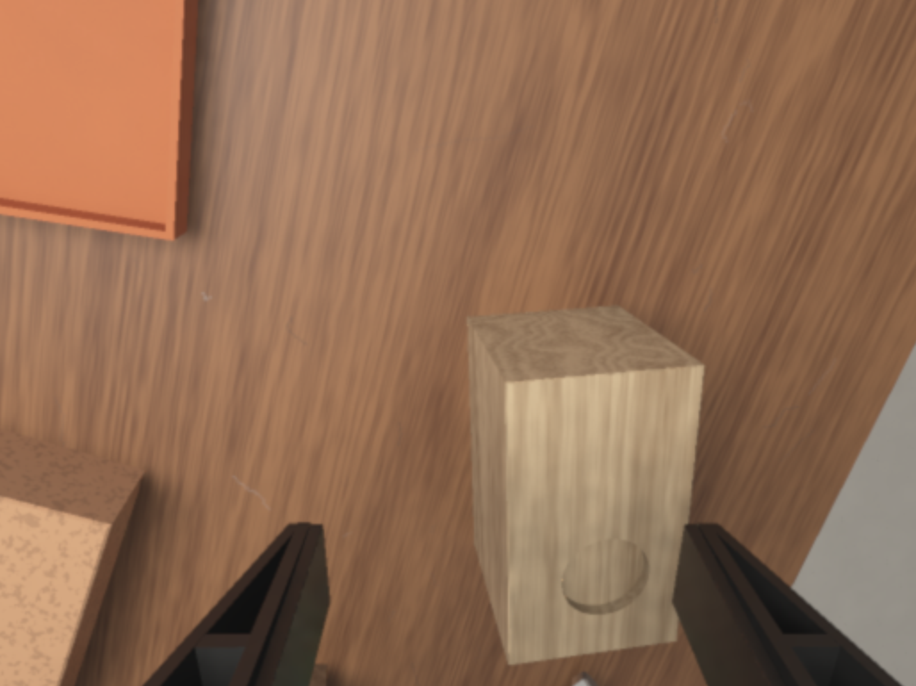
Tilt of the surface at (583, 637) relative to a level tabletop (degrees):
0
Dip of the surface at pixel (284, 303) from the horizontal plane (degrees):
0
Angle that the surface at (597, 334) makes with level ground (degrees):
90
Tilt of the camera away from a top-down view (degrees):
20
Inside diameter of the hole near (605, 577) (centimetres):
3
